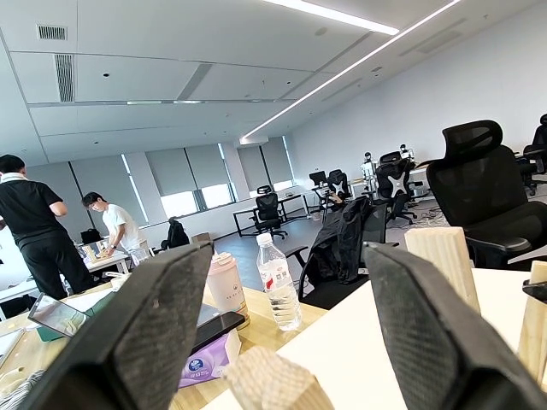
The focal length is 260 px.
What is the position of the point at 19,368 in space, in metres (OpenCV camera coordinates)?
(-0.710, 0.385, 0.679)

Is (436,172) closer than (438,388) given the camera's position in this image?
No

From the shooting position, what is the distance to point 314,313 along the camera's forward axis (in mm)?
617

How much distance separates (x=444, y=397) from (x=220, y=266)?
1.987ft

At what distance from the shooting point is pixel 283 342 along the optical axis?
534 mm

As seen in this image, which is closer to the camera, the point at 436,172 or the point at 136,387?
the point at 136,387

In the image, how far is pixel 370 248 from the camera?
0.092 metres

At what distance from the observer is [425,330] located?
0.061 meters

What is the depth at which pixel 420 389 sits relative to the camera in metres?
0.065

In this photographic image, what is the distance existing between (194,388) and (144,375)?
1.640 feet

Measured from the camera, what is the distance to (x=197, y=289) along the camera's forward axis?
0.084 m

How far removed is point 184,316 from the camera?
0.076 metres

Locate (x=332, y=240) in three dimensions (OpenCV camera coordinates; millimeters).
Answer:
(256, 76, 1324)

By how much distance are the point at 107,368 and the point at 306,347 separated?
0.467 m

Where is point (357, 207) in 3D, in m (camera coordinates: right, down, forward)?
(0.375, -0.092, 1.284)

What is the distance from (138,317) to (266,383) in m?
0.049

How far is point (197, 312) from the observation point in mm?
85

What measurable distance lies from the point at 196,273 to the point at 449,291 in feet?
0.232

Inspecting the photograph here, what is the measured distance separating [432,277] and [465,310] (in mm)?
10

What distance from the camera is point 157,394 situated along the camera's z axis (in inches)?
2.55

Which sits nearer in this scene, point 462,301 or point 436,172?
point 462,301
